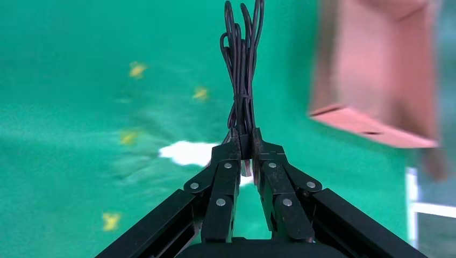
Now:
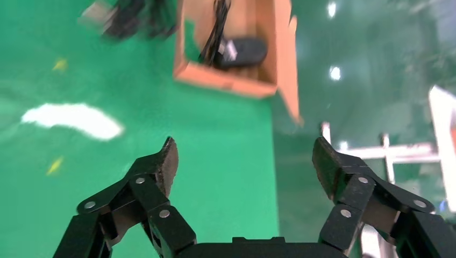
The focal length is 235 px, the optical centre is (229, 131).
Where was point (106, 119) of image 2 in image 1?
hidden
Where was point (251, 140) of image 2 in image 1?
[386, 202]
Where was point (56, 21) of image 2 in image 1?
[203, 47]
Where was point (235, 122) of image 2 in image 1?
[370, 178]
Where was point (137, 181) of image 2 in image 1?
on the gripper
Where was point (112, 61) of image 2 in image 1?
hidden
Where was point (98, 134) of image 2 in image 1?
hidden
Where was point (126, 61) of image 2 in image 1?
[264, 95]
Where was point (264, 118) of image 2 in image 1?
[402, 176]
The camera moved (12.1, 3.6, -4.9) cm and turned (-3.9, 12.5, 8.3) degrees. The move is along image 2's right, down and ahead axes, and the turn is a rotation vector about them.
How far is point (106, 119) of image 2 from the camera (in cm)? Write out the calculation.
In image 1: hidden, so can't triangulate
Depth by eye ≈ 31.4 cm
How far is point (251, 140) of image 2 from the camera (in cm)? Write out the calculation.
In image 1: (386, 202)
Lens distortion: small
Without the rotation = (386, 202) rotated by (3.9, -12.5, -8.3) degrees = (325, 161)
Disparity in x = 325 - 251 = 74 px
Pixels from centre = 325 - 229 = 96 px
Depth = (focal length · move right - pixels from centre · move ahead) / disparity = (235 · 12.1 - 96 · (-4.9)) / 74 = (2843.5 - (-470.4)) / 74 = 3313.9 / 74 = 44.8 cm
